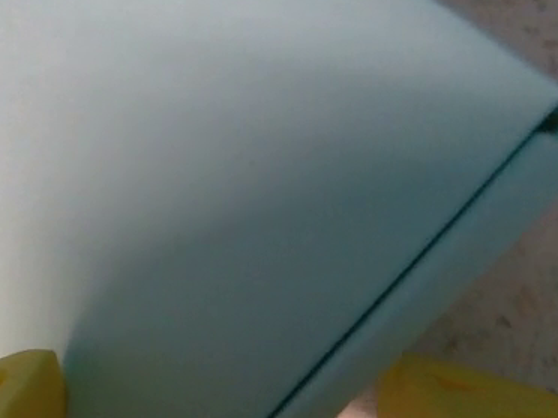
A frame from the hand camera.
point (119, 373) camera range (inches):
3.7
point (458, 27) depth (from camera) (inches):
3.1
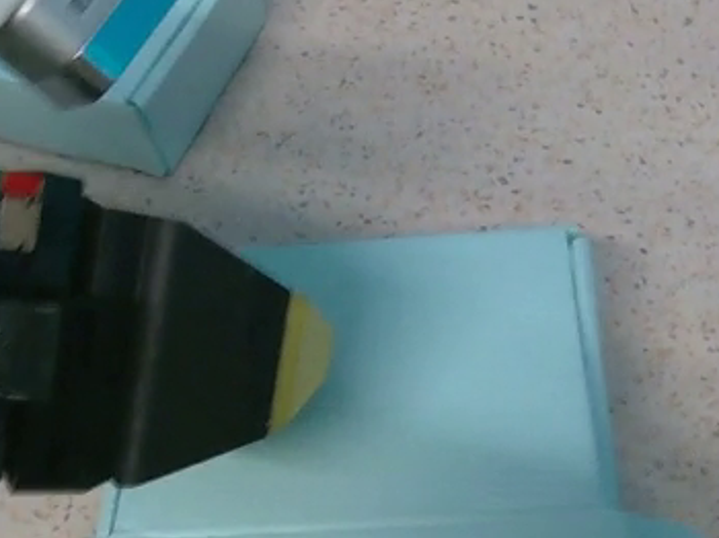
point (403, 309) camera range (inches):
10.2
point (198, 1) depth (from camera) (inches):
14.2
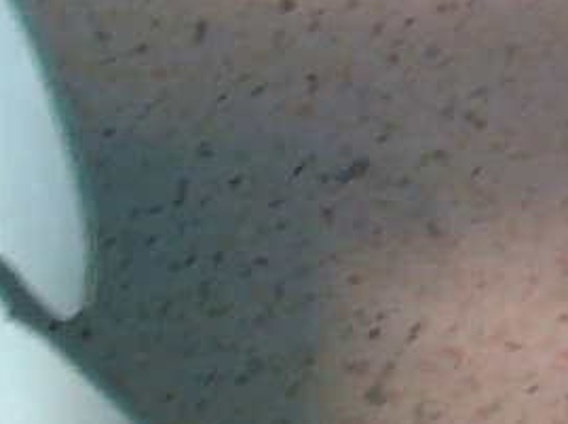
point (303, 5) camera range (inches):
6.8
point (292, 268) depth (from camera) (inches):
6.7
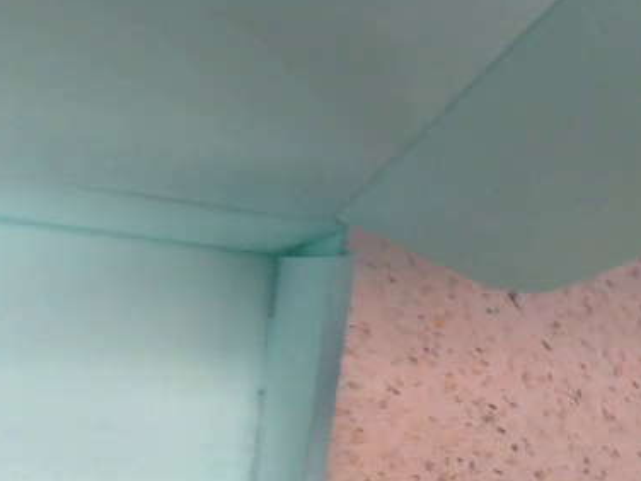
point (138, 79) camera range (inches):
3.9
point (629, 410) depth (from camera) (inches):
8.7
